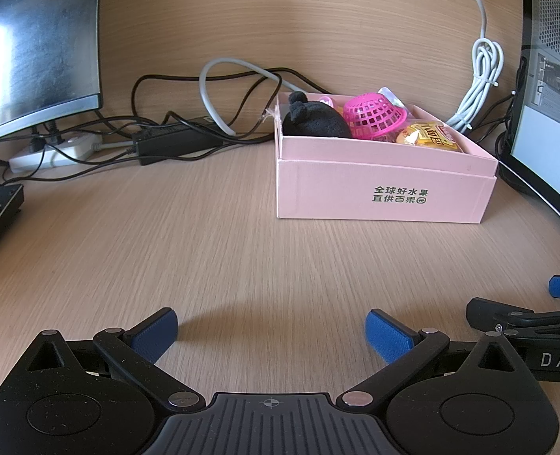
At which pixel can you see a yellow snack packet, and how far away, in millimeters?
[428,138], 232 millimeters

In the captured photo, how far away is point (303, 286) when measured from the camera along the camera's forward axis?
0.173 meters

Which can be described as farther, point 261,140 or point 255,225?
point 261,140

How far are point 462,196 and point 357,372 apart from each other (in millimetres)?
177

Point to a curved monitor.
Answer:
(21, 57)

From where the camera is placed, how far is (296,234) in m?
0.216

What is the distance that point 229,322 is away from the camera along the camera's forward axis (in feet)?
0.495

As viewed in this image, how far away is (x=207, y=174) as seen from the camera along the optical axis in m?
0.300

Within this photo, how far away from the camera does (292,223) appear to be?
0.743 ft

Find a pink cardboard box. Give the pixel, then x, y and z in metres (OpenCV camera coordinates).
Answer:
[383, 187], at (0.079, -0.031, 0.215)

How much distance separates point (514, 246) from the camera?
0.208 meters

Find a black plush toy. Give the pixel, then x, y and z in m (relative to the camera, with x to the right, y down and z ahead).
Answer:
(318,120), at (0.033, -0.092, 0.239)

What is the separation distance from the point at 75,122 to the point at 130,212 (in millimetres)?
301

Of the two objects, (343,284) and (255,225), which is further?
(255,225)

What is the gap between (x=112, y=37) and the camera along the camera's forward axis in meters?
0.314

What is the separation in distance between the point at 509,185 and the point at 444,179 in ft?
0.767

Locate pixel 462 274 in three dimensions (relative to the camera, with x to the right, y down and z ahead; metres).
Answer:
(0.133, 0.032, 0.181)

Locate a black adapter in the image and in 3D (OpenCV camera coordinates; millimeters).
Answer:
[174, 142], at (-128, -106, 334)

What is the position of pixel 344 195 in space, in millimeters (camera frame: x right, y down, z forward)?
(49, -25, 220)

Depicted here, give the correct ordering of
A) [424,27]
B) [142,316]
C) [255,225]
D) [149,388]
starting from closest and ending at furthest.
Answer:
[149,388] → [142,316] → [255,225] → [424,27]

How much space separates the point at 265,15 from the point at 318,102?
186mm

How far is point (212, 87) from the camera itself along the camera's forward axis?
374 millimetres

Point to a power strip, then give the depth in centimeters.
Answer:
[53, 155], 34.5 centimeters
